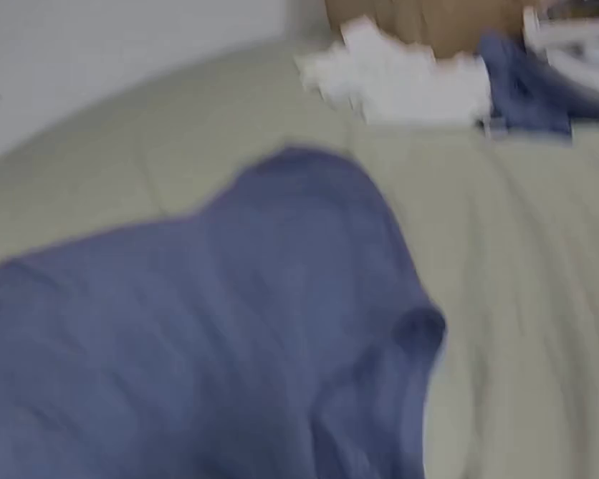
**Question:** Is the point at (582, 302) nearer to the point the photo was taken from than the point at (231, 160)?
**Answer:** Yes.

**Question:** depth check: the point at (547, 2) beyond the point at (157, 395)?
**Answer:** Yes.

**Question:** How much is the distance from the point at (547, 2) to the point at (34, 468) in centimetres?
**Answer:** 78.5

